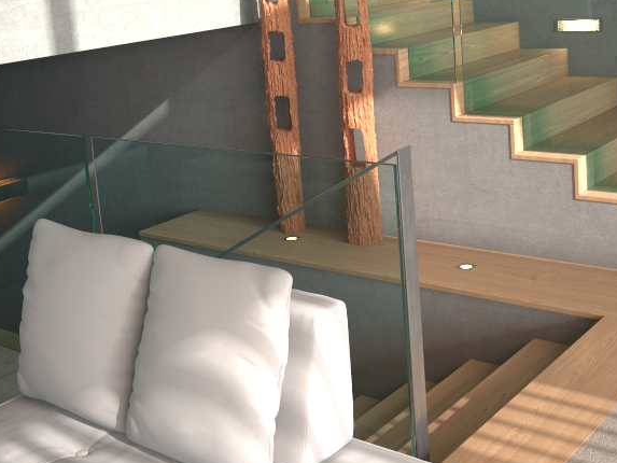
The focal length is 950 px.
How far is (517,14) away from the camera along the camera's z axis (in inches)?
180

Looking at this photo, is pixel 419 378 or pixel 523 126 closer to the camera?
pixel 419 378

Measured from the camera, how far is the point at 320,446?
2.35m

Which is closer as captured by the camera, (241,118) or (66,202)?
(66,202)

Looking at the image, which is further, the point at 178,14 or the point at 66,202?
the point at 178,14

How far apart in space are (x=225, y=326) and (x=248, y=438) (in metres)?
0.25

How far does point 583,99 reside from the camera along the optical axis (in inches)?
177

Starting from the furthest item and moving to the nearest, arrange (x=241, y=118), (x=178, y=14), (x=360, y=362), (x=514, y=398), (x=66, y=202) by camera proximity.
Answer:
(x=241, y=118)
(x=178, y=14)
(x=66, y=202)
(x=514, y=398)
(x=360, y=362)

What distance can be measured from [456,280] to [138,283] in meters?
2.36

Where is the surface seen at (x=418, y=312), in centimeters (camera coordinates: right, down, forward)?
(34, 25, 306)

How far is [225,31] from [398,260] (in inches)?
129

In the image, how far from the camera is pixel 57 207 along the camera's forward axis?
3.72 meters

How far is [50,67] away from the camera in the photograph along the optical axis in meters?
6.83

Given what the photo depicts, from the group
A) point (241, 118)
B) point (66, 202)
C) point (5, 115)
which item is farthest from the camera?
point (5, 115)

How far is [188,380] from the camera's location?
229 centimetres

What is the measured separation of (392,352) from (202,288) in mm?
772

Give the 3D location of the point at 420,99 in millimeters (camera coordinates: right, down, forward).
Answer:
(587, -689, 4949)

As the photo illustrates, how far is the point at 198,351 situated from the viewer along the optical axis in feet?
7.47

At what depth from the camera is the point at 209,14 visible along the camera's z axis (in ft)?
16.9

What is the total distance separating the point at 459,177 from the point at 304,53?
1156mm

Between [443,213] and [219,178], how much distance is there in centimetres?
219

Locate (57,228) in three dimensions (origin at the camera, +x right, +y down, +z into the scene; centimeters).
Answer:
(-71, -1, 271)

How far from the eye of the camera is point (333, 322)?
7.66 ft
